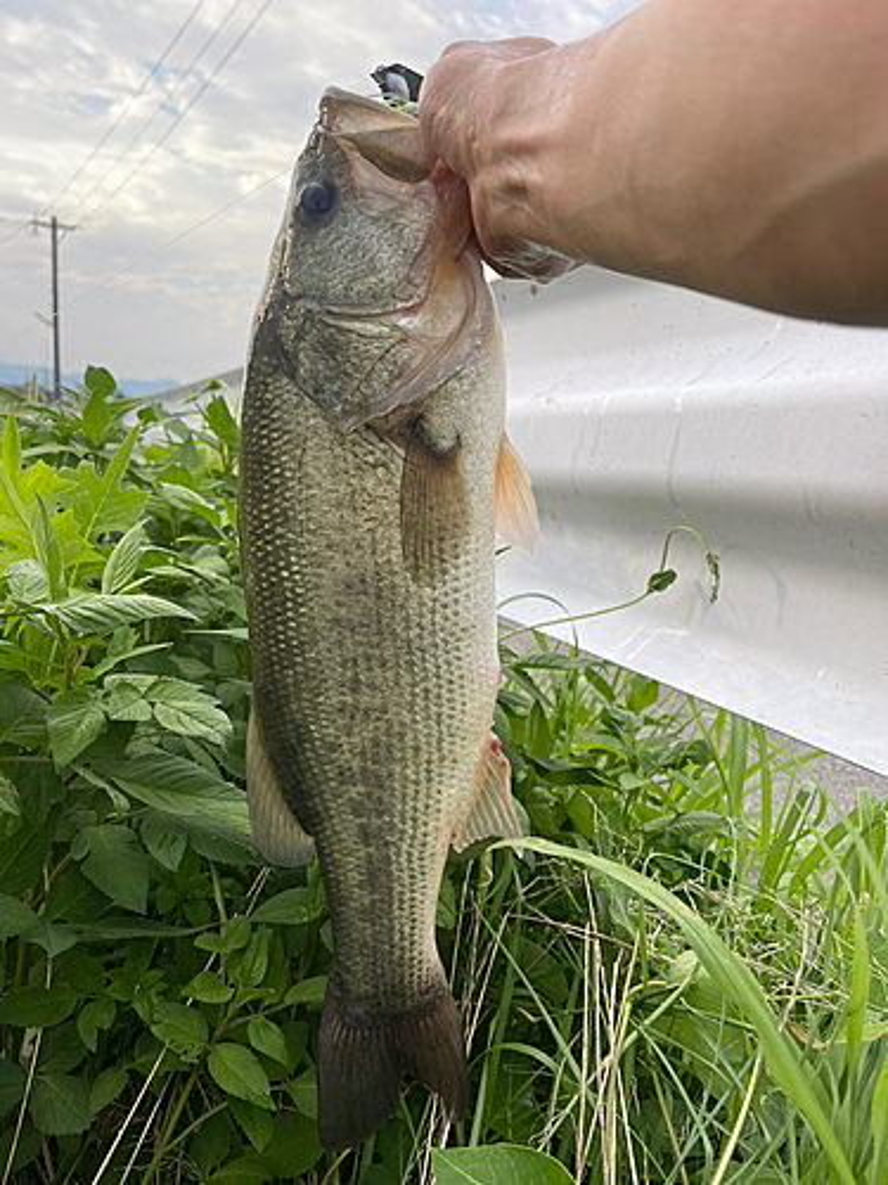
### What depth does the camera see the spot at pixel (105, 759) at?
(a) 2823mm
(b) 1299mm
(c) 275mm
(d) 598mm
d

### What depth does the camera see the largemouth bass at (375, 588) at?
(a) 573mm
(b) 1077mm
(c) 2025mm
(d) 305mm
a

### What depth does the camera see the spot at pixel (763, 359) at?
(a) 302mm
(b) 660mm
b

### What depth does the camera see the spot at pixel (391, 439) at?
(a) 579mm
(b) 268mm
a

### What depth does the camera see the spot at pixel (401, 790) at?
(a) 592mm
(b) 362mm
a

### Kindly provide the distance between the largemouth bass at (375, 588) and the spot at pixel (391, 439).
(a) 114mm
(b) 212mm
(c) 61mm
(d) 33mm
c

